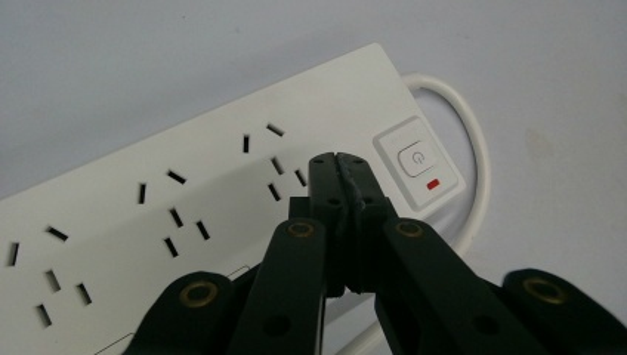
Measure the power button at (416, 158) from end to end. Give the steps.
Physical size ≈ 1.4 cm
Edges: (410, 145), (423, 172)
Size in pixels = √((423 − 410)² + (172 − 145)²) = 30 px
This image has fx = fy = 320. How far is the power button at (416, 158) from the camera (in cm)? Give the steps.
Depth = focal length × physical size / size in pixels = 320 × 1.4 / 30 = 14.9 cm
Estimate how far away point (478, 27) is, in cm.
20.8
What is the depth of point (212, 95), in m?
0.162
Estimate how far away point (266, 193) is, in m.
0.131
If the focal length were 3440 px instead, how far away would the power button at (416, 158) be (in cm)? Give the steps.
Depth = focal length × physical size / size in pixels = 3440 × 1.4 / 30 = 160.5 cm
